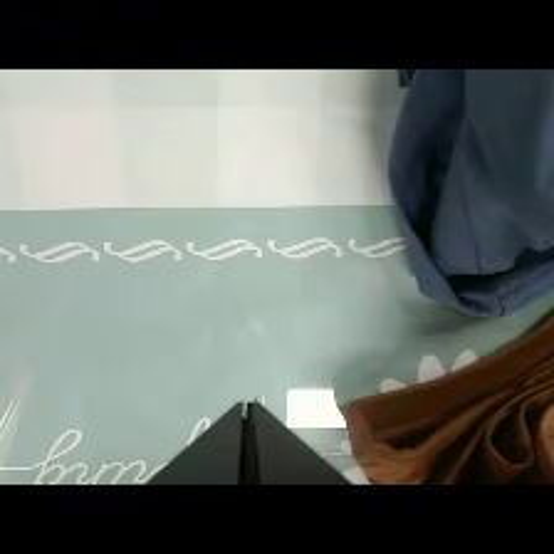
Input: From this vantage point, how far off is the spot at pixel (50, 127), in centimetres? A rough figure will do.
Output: about 23 centimetres
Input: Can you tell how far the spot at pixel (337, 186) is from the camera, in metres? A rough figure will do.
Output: about 0.26 metres
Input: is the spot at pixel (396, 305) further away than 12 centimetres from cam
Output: yes
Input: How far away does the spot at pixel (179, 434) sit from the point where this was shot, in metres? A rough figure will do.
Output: about 0.31 metres
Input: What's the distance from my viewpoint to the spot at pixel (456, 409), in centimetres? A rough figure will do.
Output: about 29 centimetres
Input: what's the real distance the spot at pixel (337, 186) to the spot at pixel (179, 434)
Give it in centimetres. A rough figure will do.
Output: about 16 centimetres
